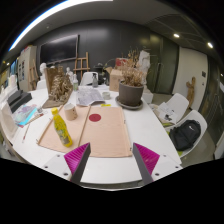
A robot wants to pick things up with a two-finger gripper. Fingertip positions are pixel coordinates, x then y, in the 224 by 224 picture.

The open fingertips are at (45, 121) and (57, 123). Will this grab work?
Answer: No

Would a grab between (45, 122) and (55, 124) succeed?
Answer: No

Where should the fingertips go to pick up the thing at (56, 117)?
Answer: [[49, 116], [62, 116]]

